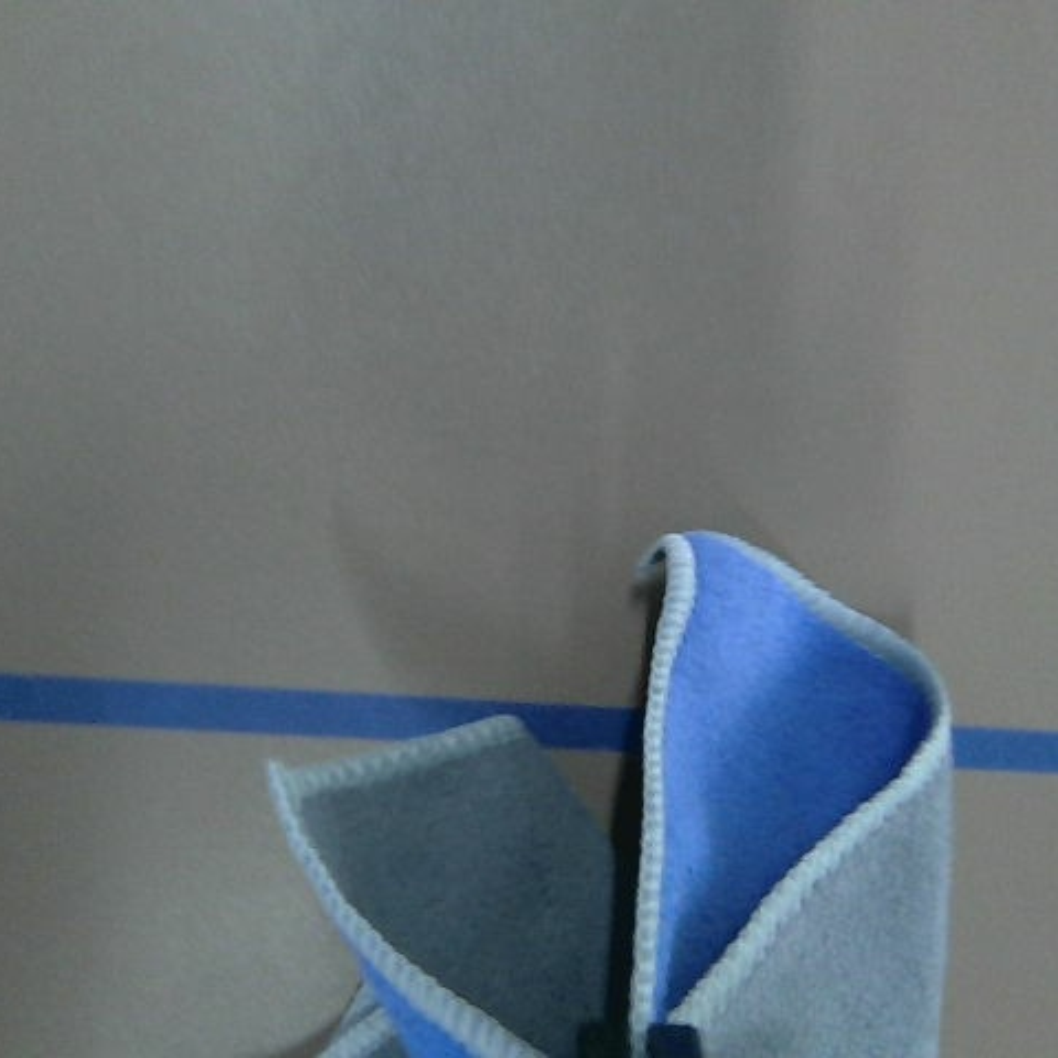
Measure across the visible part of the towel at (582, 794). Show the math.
True size ≈ 14.1 cm
Edge pixels: (274, 794), (951, 794)
Size in pixels = 951 - 274 = 677 px
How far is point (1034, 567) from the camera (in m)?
0.238
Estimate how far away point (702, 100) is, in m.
0.219
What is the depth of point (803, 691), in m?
0.213
